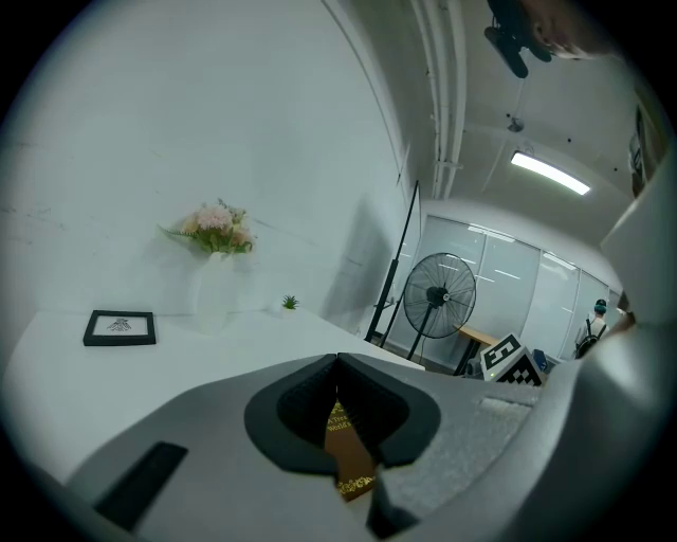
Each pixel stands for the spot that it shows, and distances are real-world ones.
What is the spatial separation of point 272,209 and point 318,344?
0.47 meters

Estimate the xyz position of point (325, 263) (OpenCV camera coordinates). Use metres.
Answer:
(-0.068, -0.046, 0.855)

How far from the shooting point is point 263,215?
0.47m

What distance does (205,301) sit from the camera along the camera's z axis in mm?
302

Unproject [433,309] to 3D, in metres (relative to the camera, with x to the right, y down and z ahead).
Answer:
(0.935, 0.373, 1.409)

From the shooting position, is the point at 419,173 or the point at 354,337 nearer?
the point at 354,337

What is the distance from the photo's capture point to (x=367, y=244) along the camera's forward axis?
1.30 m

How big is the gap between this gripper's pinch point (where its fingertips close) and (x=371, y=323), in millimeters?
939

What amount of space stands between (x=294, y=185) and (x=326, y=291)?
1.990ft

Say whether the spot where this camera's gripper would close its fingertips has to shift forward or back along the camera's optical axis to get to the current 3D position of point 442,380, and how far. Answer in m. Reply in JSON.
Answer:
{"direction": "back", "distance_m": 0.053}

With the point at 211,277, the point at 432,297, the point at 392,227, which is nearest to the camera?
the point at 211,277

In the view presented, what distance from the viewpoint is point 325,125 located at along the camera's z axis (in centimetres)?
53.7

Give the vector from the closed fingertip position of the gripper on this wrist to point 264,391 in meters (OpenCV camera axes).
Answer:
(-0.037, -0.005, -0.058)

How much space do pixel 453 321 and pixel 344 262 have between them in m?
1.20

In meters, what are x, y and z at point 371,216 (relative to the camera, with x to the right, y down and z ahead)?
(0.271, -0.441, 1.221)

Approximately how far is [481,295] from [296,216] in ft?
10.17

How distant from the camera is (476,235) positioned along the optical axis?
7.417 feet

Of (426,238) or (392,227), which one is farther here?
(426,238)

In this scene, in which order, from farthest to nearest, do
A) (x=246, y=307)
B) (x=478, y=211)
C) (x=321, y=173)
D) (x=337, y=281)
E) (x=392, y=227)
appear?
(x=478, y=211) → (x=392, y=227) → (x=337, y=281) → (x=321, y=173) → (x=246, y=307)

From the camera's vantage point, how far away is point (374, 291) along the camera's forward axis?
6.442 feet

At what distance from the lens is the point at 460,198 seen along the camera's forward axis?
239.8 centimetres

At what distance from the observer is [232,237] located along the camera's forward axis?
30.7 centimetres

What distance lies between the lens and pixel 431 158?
2.31m

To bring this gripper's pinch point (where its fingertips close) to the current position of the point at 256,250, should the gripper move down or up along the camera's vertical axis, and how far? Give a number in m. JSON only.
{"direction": "up", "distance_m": 0.123}

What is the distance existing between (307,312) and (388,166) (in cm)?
139.7

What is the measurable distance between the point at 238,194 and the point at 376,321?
0.95 m

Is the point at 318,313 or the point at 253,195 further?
the point at 318,313
